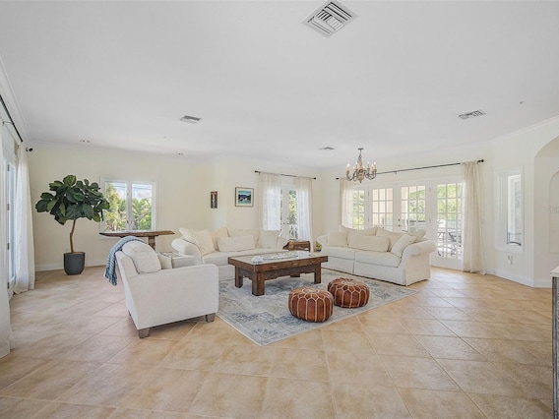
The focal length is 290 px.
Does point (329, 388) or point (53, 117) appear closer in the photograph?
point (329, 388)

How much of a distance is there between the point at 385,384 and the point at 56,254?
251 inches

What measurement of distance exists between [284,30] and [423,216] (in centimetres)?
567

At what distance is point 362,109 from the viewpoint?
3.87m

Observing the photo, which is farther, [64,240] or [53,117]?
[64,240]

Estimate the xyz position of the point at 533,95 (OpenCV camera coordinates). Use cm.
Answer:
(295, -132, 351)

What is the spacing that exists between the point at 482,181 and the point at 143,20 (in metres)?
6.19

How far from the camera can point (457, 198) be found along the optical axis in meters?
6.15

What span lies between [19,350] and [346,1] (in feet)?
12.2

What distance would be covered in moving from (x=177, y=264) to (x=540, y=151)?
18.4ft

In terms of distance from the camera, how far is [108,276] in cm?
303

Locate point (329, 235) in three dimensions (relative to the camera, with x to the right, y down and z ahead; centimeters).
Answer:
(104, 55, 618)

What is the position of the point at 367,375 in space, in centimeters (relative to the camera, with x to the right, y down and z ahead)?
(64, 121, 215)

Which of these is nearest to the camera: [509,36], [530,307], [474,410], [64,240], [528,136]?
[474,410]

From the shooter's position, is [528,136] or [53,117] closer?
[53,117]

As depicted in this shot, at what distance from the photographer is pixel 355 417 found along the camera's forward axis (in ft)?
5.62

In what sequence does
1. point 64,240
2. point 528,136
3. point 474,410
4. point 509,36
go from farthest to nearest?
point 64,240, point 528,136, point 509,36, point 474,410

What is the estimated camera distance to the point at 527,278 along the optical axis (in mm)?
4843

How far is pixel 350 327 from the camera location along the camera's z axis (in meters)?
3.03

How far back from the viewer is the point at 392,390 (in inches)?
77.9

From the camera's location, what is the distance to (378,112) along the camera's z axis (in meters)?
3.98

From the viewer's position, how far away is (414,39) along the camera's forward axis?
2.34 meters

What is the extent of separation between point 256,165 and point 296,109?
363cm
